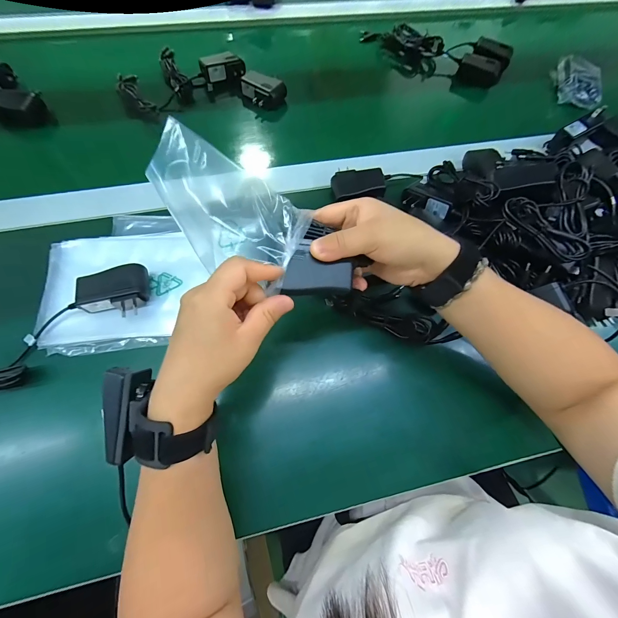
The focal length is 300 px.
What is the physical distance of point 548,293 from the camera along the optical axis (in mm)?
329

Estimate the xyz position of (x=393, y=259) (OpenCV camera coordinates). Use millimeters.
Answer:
(69, -41, 242)

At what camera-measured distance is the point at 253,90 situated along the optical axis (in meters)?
0.507

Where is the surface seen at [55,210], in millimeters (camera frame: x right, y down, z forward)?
(-456, -177, 534)

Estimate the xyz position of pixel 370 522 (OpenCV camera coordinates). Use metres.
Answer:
(0.058, 0.201, 0.279)

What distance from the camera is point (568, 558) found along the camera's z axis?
163 mm

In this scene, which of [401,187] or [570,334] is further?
[401,187]

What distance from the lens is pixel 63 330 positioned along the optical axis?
0.340 m

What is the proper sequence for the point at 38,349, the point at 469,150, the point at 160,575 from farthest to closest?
1. the point at 469,150
2. the point at 38,349
3. the point at 160,575

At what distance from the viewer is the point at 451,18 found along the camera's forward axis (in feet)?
2.556

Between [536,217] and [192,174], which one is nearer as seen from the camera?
[192,174]

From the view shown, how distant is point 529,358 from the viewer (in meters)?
0.263

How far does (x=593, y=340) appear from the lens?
10.00 inches

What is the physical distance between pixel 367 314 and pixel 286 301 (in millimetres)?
147

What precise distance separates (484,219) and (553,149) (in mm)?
267

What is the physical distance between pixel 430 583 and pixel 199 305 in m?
0.240

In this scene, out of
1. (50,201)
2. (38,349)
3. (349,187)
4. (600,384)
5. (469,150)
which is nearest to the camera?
(600,384)

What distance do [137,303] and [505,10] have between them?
104.1cm

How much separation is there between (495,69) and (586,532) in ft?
2.367

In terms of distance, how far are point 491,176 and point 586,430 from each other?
315 mm

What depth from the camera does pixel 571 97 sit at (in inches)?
22.09

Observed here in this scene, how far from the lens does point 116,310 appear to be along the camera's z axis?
13.58 inches

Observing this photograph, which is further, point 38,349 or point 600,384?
point 38,349
